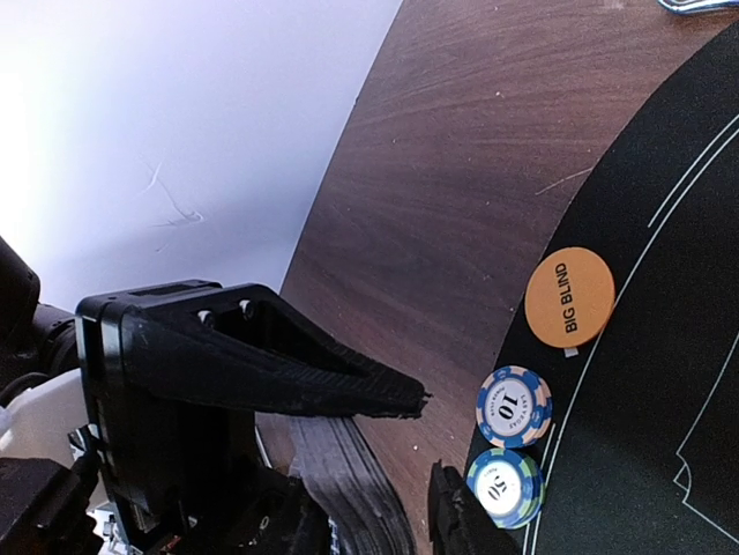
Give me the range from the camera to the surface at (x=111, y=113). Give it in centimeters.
Maybe 40.3 cm.
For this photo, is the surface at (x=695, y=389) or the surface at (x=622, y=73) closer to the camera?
Going with the surface at (x=695, y=389).
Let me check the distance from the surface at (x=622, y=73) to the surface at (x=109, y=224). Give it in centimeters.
Approximately 58.5 cm.
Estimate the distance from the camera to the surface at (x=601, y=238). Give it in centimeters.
Depth: 16.5 cm.
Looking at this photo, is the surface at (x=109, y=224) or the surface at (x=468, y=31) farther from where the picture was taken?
That's the surface at (x=109, y=224).
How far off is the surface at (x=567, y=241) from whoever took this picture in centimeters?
Maybe 18.1 cm.
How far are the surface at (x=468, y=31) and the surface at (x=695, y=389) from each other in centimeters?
It comes to 33.9 cm.
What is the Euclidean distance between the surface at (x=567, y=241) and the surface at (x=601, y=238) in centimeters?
Looks like 1.9 cm.
